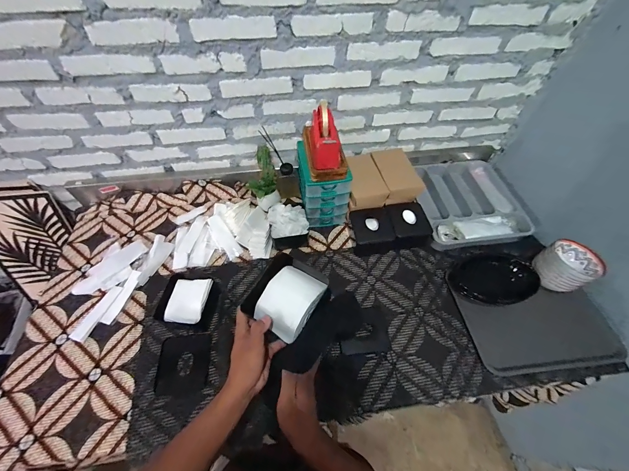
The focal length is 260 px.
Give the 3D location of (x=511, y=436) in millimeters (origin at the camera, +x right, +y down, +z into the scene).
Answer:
(937, 960, 1259)

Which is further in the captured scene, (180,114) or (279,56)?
(180,114)

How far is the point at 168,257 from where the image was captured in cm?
82.5

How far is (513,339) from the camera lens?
790 millimetres

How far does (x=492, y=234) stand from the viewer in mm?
816

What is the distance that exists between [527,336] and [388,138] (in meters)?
0.747

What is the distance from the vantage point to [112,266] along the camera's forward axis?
2.593ft

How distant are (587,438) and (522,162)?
1109 mm

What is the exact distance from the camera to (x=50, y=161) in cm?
84.1

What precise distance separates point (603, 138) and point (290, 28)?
0.981 m

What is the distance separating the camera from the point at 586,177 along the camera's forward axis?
884 millimetres

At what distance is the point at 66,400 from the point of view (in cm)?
61.2

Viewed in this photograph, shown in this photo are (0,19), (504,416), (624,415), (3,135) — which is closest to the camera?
(0,19)

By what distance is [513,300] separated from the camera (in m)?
0.729

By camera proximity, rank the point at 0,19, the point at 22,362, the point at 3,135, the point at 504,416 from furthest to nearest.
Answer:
the point at 504,416 → the point at 3,135 → the point at 22,362 → the point at 0,19

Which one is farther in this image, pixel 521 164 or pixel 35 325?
pixel 521 164

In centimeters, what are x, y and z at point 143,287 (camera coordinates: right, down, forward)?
(-49.7, 15.1, 76.9)

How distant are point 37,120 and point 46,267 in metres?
0.652

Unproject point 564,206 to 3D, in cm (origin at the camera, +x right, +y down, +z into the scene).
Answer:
(89.4, -10.4, 94.7)

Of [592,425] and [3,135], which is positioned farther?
[592,425]

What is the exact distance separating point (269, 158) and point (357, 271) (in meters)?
0.467

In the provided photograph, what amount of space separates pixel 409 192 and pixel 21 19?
0.997 m

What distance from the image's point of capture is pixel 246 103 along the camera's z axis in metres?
0.760
